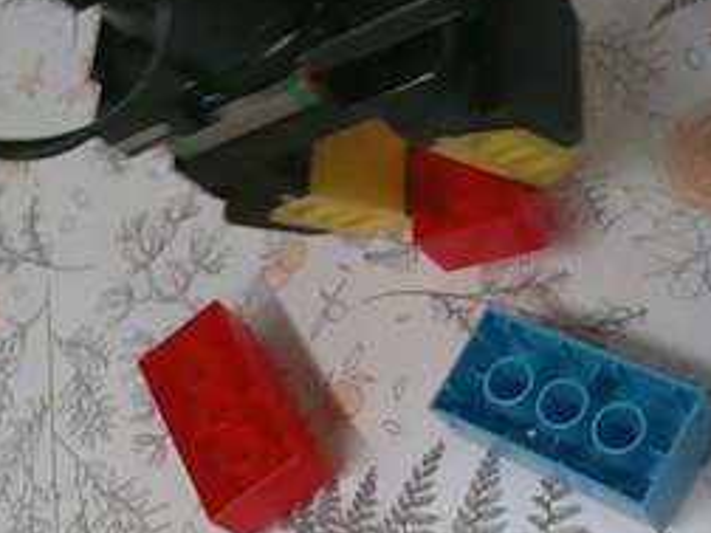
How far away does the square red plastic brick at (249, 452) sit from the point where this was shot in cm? Depth: 30.6 cm.
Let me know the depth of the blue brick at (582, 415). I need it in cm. It's roughly 26.5 cm from the lens.
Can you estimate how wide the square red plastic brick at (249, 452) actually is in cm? About 3.5 cm across.
